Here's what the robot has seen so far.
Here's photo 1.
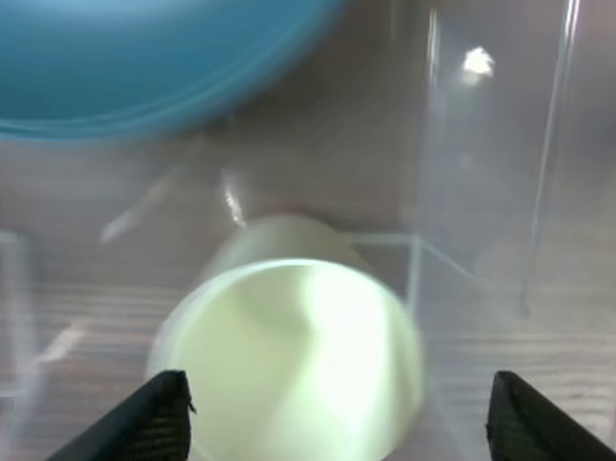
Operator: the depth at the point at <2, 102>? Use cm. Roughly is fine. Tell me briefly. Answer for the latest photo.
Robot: The depth of the point at <2, 102> is 17 centimetres.
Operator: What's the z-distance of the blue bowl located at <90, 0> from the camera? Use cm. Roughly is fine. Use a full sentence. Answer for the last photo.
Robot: The photo places the blue bowl located at <90, 0> at a depth of 20 centimetres.
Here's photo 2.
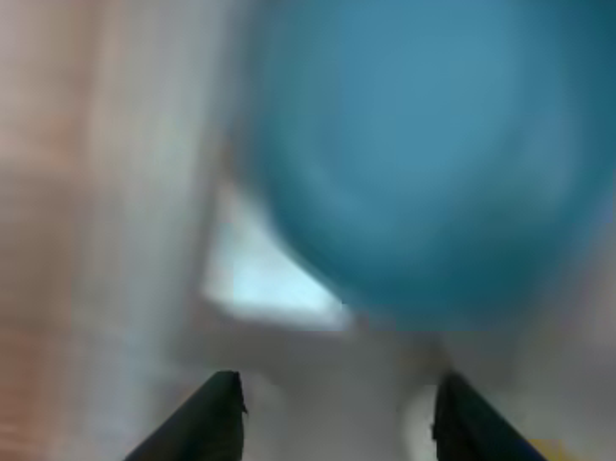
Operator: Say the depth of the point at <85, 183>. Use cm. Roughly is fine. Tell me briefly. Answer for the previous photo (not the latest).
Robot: The scene depth at the point at <85, 183> is 23 centimetres.
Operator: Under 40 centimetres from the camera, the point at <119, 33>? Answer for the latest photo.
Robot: Yes
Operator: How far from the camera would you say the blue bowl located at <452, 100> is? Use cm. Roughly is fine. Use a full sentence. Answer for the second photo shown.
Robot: The camera is separated from the blue bowl located at <452, 100> by 29 centimetres.
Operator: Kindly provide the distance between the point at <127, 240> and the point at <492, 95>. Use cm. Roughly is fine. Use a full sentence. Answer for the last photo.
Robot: distance from the point at <127, 240> to the point at <492, 95> is roughly 21 centimetres
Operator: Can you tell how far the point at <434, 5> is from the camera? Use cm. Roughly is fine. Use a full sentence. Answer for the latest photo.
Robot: From the lens, the point at <434, 5> is about 29 centimetres away.
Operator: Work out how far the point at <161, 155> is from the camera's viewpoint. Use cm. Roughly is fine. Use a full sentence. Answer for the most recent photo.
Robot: The distance from the camera to the point at <161, 155> is 29 centimetres.
